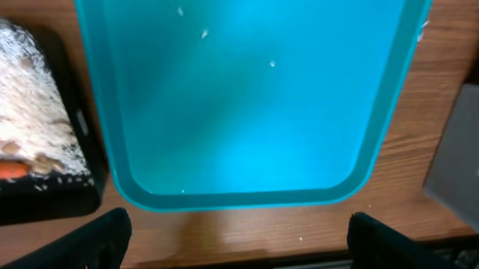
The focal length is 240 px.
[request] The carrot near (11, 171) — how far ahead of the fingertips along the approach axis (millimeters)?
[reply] About 129mm
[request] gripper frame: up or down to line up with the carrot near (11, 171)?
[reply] Down
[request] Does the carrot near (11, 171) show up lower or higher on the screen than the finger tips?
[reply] Higher
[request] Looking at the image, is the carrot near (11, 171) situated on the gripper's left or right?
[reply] Left
